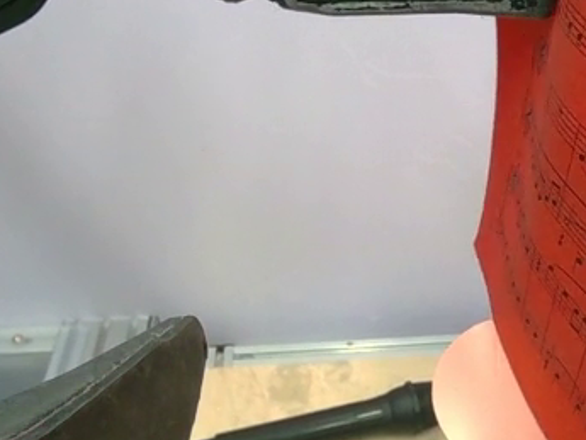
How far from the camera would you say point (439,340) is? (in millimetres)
797
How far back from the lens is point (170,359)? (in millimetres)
133
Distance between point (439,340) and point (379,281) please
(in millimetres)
97
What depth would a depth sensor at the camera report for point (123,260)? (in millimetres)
775
